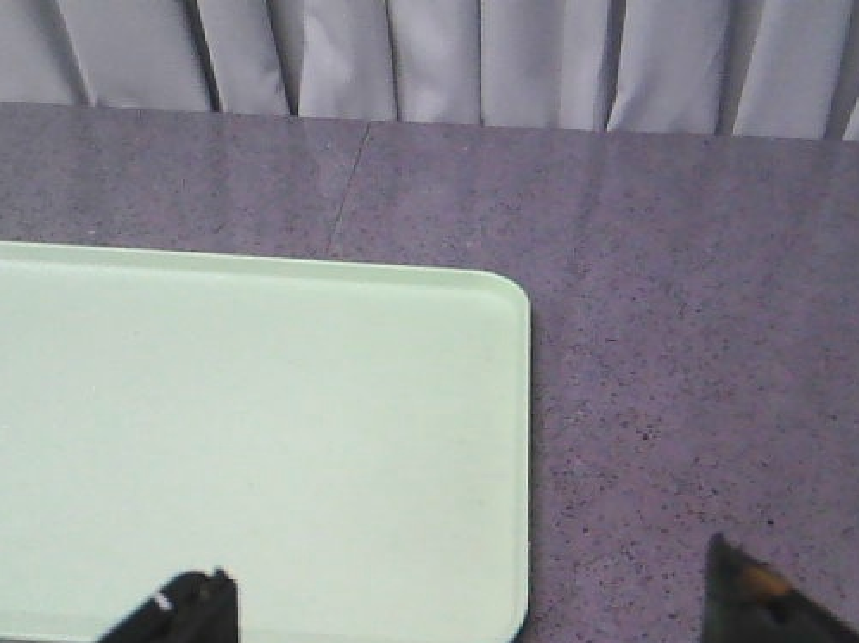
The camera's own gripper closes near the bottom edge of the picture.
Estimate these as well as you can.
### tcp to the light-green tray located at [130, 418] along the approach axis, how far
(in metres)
0.286

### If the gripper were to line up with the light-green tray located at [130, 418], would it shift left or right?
left

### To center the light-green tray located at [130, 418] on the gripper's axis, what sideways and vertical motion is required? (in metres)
left by 0.160, then down by 0.086

